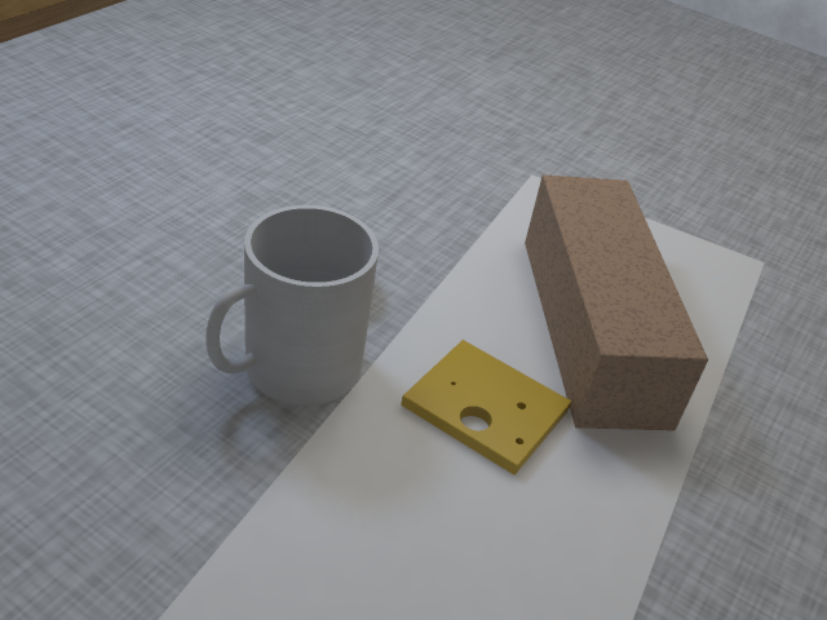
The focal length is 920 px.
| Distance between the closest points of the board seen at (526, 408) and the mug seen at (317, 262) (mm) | 41 millimeters |
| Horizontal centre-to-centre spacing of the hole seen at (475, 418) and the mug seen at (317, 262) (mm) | 148 millimeters |
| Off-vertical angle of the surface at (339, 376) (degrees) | 1 degree |
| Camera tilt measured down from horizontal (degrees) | 41 degrees |
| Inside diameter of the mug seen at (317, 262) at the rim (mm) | 88 millimeters |
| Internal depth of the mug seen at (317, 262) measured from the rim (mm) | 120 millimeters |
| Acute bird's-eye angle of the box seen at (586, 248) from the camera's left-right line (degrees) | 86 degrees |
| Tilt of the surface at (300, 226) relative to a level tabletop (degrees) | 90 degrees |
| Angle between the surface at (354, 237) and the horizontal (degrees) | 90 degrees |
